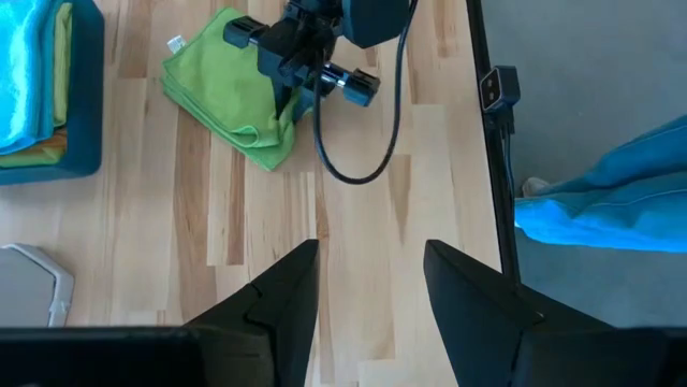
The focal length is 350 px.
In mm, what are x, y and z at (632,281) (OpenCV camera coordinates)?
(1006, 296, 1205)

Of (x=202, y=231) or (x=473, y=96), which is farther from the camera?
(x=473, y=96)

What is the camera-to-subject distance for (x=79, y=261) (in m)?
0.410

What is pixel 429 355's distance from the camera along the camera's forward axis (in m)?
0.407

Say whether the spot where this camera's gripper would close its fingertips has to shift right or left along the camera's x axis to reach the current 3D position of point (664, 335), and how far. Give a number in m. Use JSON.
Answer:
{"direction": "right", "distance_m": 0.023}

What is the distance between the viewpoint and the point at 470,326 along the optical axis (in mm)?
76

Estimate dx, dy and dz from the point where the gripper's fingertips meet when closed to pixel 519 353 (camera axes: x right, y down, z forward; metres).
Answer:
(0.020, 0.008, -0.050)

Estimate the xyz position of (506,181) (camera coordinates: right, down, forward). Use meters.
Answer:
(0.209, -0.020, 0.452)

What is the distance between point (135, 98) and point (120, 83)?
0.101 feet

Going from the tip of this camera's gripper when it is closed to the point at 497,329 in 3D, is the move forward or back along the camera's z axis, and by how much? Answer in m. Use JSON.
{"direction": "back", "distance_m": 0.044}

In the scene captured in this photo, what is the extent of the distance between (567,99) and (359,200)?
4.381ft

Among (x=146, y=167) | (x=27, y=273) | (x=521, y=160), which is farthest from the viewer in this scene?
(x=521, y=160)

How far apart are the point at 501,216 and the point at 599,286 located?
105.5cm

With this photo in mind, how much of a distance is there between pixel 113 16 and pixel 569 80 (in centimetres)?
155.0

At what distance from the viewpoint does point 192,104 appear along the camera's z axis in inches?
17.84

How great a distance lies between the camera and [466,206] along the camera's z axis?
443mm

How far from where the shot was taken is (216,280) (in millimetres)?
413

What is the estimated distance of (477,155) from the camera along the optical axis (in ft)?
1.499

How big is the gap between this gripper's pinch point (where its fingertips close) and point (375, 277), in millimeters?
323

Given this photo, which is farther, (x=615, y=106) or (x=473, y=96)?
(x=615, y=106)

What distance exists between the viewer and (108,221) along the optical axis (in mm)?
420

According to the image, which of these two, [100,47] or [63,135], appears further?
[100,47]

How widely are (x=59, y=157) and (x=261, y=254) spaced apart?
9.60 inches

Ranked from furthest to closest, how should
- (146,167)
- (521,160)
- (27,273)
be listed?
(521,160) > (146,167) > (27,273)

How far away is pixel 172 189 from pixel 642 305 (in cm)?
150.7

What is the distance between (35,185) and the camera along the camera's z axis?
0.424m

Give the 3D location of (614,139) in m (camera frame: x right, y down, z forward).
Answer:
(1.053, -0.225, 1.348)
